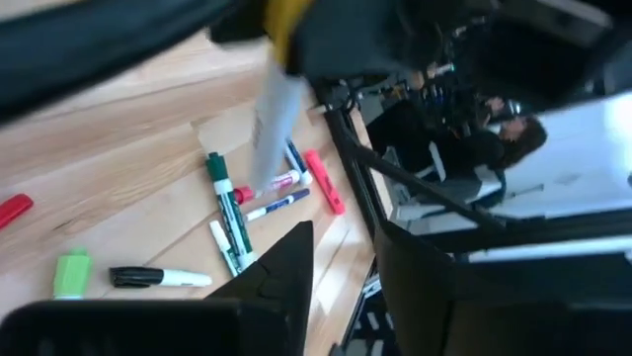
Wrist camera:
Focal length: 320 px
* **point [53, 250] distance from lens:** 19.9 cm
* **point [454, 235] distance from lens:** 57.9 cm
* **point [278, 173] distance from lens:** 42.0 cm
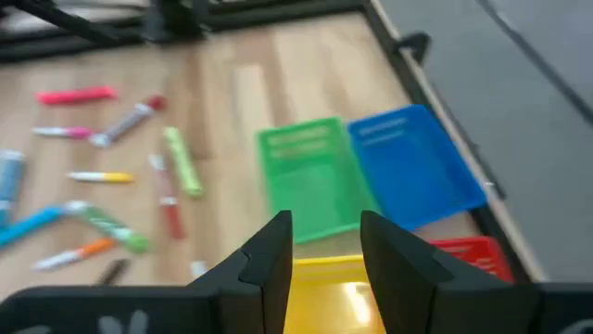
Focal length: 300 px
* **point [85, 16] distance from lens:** 58.8 cm
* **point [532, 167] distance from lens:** 138.1 cm
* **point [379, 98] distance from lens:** 48.8 cm
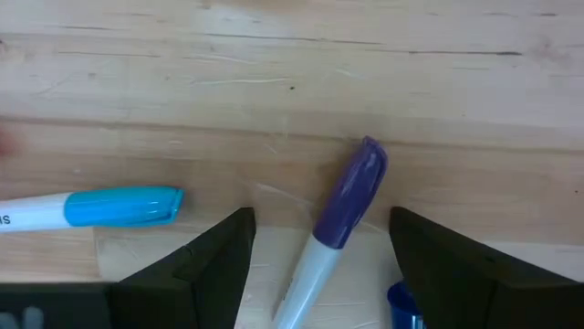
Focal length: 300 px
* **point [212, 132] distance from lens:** 10.0 cm
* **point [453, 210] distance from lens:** 10.7 cm
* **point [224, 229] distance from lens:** 8.6 cm
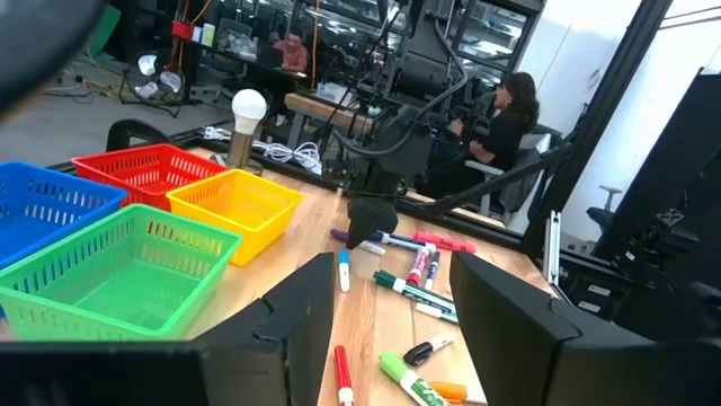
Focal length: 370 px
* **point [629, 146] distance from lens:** 329.8 cm
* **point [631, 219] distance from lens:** 271.2 cm
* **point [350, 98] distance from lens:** 227.7 cm
